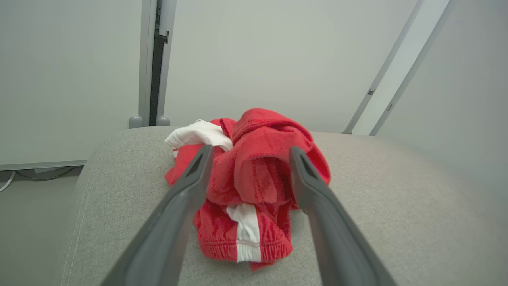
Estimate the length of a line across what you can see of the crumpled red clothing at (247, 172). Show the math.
Real size ~ 14.5 cm
Endpoints: (220, 118), (288, 254)
Size in pixels = sqrt((288 - 220)**2 + (254 - 118)**2) = 152 px
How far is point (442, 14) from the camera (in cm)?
70.9
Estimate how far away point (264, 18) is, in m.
0.60
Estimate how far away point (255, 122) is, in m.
0.14
